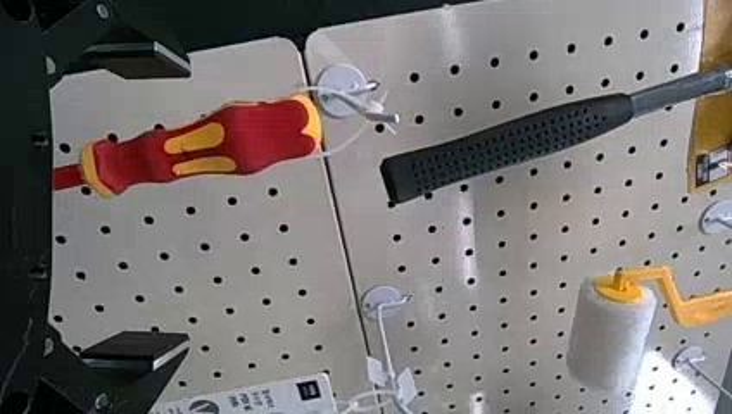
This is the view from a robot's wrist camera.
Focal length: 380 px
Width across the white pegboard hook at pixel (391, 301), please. 3.7 centimeters
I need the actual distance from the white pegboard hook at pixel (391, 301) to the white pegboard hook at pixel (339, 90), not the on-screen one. 17.5 centimeters
